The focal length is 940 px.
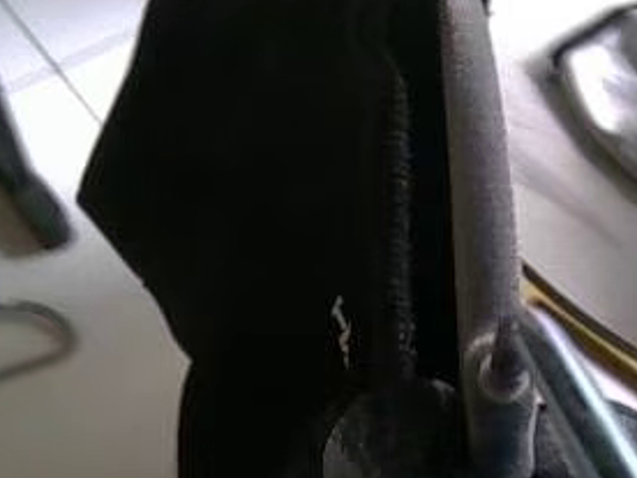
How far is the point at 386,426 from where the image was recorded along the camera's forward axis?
77mm

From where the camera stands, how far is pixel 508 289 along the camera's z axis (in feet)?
0.278

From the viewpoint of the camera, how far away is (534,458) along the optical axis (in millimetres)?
76

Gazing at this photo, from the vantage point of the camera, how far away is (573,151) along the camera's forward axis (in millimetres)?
506

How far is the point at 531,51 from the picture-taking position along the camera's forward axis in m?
0.542

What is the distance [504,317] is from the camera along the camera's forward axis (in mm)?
82

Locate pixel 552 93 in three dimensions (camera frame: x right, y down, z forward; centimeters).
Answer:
(13.3, -8.2, 52.7)

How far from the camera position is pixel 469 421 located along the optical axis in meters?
0.078

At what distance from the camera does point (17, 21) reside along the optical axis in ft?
3.476

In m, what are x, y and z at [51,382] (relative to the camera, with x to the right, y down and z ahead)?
(-0.239, 0.131, 0.850)

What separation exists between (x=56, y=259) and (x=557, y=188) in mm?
566

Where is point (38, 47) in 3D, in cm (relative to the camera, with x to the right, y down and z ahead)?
(-29.9, -20.2, 104.2)

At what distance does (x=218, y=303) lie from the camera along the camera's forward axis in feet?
0.742
